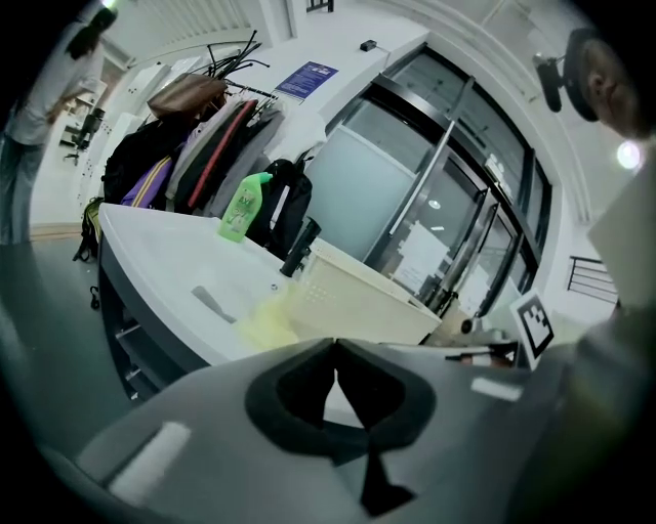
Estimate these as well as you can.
> Check which of the spot at pixel (431, 299) and the spot at pixel (285, 219) is farther from the camera.
spot at pixel (431, 299)
> Check which of the spot at pixel (469, 291) and the spot at pixel (413, 192) is farther from the camera.
spot at pixel (469, 291)
> Check which of the spot at pixel (330, 130) and the spot at pixel (451, 250) is farther from the camera.
spot at pixel (451, 250)
> Checking: how far is the spot at pixel (403, 244) from my camera right now? Measure in m.
1.27
> In three-dimensional space, how far apart are the spot at pixel (403, 244) and the spot at pixel (451, 250)? Measure in m.
0.57
> what is distance between the spot at pixel (469, 291) and the spot at pixel (413, 192)
Measure in m.
1.25
